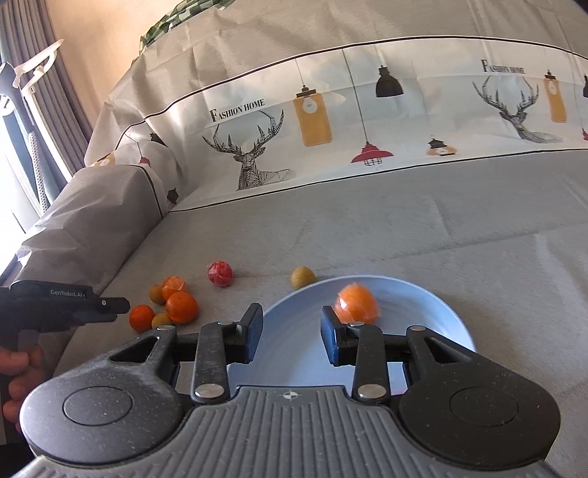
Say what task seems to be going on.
Probably moving small round objects onto a plate.
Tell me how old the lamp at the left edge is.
Can't tell from the photo.
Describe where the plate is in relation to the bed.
The plate is on top of the bed's grey cover.
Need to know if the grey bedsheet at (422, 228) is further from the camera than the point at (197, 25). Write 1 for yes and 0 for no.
0
